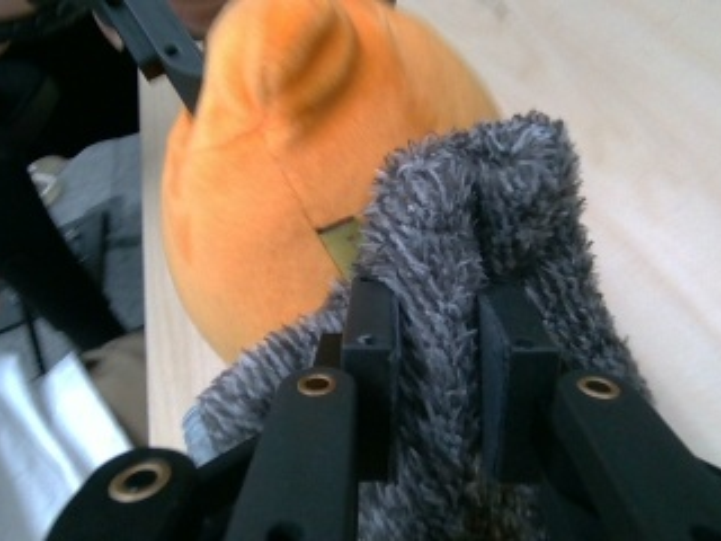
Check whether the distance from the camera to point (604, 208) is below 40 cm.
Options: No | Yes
Yes
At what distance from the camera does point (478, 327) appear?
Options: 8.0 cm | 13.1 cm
8.0 cm
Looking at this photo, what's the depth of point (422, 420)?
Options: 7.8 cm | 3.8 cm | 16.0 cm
7.8 cm
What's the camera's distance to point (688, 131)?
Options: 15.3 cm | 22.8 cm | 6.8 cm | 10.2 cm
22.8 cm
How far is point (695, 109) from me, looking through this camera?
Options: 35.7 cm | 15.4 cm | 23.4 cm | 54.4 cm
23.4 cm
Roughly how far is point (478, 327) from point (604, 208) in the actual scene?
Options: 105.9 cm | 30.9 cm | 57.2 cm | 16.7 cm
16.7 cm
